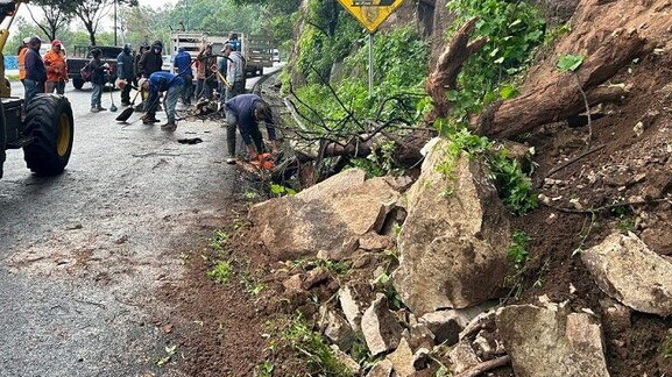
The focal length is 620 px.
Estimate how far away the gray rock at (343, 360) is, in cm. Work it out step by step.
Opposite edges: (330, 345), (360, 373)
Real size ~ 20.7 cm
Apparent size = sqrt((360 - 330)**2 + (373 - 345)**2) = 41 px
Distance = focal length * real size / apparent size = 620 * 20.7 / 41 = 313.0 cm
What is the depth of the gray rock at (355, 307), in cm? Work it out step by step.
Opposite edges: (345, 284), (358, 331)
Real size ~ 28.0 cm
Apparent size = sqrt((358 - 345)**2 + (331 - 284)**2) = 49 px
Distance = focal length * real size / apparent size = 620 * 28.0 / 49 = 354.3 cm
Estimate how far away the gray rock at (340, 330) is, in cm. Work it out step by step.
Opposite edges: (324, 319), (353, 342)
Real size ~ 19.9 cm
Apparent size = sqrt((353 - 324)**2 + (342 - 319)**2) = 37 px
Distance = focal length * real size / apparent size = 620 * 19.9 / 37 = 333.5 cm
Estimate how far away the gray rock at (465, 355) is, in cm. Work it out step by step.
Opposite edges: (450, 368), (475, 353)
Real size ~ 13.0 cm
Apparent size = sqrt((475 - 450)**2 + (368 - 353)**2) = 29 px
Distance = focal length * real size / apparent size = 620 * 13.0 / 29 = 277.9 cm
